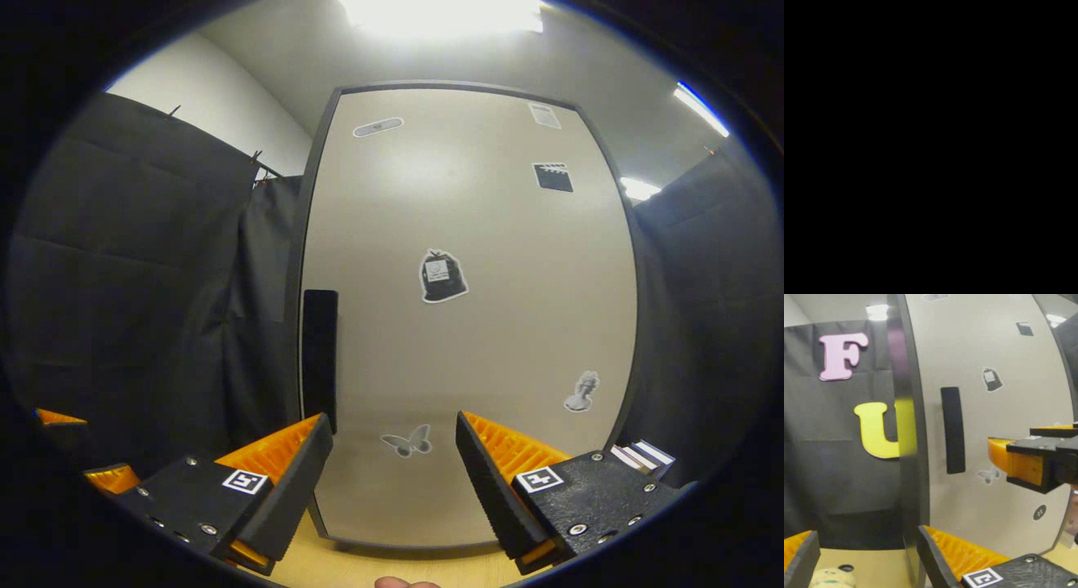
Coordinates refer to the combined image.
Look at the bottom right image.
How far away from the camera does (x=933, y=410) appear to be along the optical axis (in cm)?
32.1

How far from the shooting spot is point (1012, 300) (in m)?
0.362

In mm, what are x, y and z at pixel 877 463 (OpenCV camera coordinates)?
(-227, 113, 903)

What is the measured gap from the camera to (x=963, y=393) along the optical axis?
1.094 feet

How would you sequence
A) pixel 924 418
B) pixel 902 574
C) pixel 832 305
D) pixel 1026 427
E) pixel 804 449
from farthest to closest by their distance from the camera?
1. pixel 832 305
2. pixel 804 449
3. pixel 902 574
4. pixel 1026 427
5. pixel 924 418

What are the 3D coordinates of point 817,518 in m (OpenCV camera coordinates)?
(-0.466, 0.404, 0.788)

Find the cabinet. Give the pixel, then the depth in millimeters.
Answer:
(978,397), 340 millimeters

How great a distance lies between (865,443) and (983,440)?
66.8 centimetres

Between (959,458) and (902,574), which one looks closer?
(959,458)

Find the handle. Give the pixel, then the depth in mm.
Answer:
[952,430], 329 mm

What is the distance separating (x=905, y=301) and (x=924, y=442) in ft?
0.931

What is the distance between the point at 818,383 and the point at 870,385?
25.2 cm

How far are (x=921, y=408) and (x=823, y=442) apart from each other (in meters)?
0.676

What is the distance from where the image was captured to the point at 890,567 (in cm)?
59.4

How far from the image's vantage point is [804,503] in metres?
0.772

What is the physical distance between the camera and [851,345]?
3.070ft

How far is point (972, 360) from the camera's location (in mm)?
336

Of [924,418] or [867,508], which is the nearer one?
[924,418]

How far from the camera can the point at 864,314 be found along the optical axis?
2172 millimetres
